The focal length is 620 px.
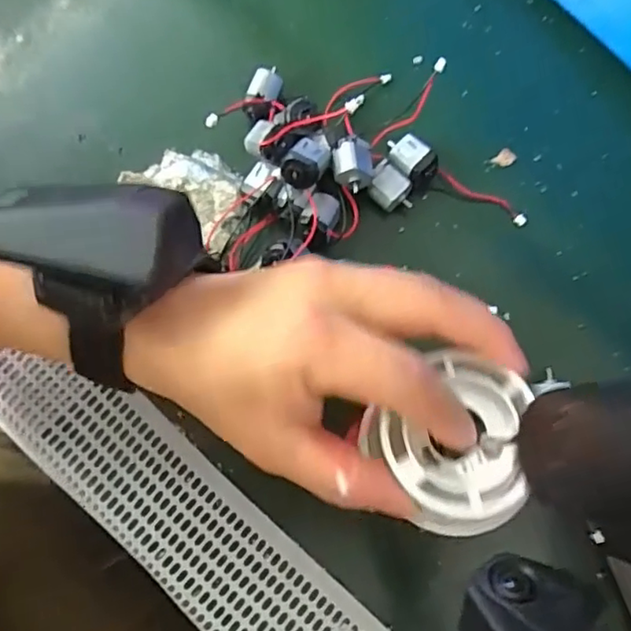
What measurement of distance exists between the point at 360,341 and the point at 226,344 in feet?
0.14

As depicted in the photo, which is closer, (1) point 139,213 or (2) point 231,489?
(1) point 139,213

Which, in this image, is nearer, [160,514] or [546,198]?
[160,514]

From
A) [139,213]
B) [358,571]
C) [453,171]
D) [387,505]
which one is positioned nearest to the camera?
[139,213]

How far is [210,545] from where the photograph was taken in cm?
28.7

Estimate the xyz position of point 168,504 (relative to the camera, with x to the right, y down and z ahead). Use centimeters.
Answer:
(-6.6, 8.5, 29.1)

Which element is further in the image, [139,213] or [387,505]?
[387,505]

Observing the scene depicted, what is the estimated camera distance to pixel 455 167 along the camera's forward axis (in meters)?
0.32

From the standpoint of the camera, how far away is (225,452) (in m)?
0.30

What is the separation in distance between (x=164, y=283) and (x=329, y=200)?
4.94 inches

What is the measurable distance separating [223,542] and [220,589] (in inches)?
0.75

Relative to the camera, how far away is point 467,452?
8.45 inches

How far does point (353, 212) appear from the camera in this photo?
307mm

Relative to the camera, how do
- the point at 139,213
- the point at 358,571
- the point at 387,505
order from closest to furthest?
the point at 139,213 < the point at 387,505 < the point at 358,571

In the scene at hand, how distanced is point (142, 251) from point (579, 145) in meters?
0.24

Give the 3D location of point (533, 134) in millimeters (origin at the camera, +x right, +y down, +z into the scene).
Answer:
(119, -99, 327)

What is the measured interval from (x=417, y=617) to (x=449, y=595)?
1.7cm

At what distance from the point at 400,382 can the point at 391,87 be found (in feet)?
0.68

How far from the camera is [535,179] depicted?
0.32 m

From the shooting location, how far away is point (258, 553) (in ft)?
0.94

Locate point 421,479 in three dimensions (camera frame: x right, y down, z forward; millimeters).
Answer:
(35, 53, 208)

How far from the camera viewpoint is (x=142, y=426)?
299 mm

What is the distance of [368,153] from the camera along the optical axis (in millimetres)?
305
